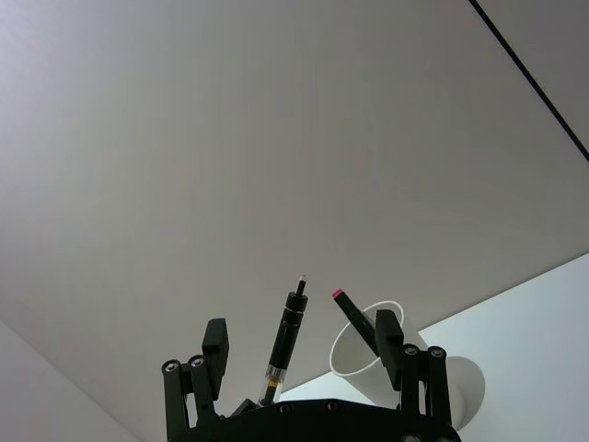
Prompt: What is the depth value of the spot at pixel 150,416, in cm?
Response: About 79.1 cm from the camera.

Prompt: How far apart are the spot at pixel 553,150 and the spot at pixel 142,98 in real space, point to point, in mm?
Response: Best guess: 464 mm.

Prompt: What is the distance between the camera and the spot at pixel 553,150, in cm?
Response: Close to 35.1 cm.

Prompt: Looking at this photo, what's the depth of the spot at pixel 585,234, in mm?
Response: 377 mm from the camera.

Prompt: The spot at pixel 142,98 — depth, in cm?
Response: 45.3 cm.

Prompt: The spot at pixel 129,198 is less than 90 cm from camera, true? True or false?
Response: True.

